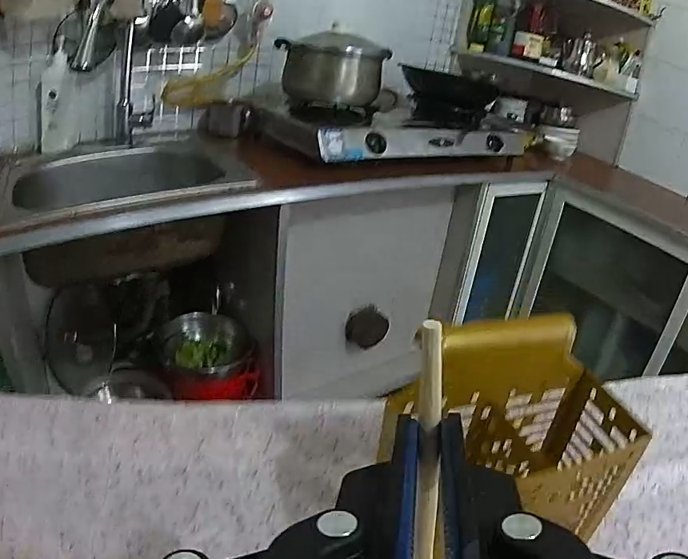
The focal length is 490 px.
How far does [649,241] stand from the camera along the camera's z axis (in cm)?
119.0

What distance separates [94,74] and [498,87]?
1116 mm

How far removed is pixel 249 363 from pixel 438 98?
90.1cm

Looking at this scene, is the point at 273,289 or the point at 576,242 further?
the point at 576,242

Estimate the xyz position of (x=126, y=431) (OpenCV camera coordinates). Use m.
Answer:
(-0.191, 0.125, 0.381)

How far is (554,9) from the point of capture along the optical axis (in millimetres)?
1589

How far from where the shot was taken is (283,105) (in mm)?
1222

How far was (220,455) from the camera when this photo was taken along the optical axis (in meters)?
0.37

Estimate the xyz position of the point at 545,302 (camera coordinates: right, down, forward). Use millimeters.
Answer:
(676, 75, 1572)

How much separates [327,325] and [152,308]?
444 millimetres

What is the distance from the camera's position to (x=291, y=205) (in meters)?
1.00

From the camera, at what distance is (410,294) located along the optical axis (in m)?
1.42

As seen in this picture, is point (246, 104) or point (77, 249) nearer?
point (77, 249)

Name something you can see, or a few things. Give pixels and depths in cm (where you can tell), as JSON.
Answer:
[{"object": "pale chopstick", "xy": [425, 520]}, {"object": "yellow slotted utensil holder", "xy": [573, 464]}, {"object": "worktop", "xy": [29, 520], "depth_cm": 28.3}]

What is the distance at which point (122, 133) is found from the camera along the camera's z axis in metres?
1.10

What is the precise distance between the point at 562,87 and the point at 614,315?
109.8 centimetres

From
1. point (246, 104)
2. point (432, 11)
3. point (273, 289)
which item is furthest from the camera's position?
point (432, 11)

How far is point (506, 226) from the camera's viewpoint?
1.42 metres
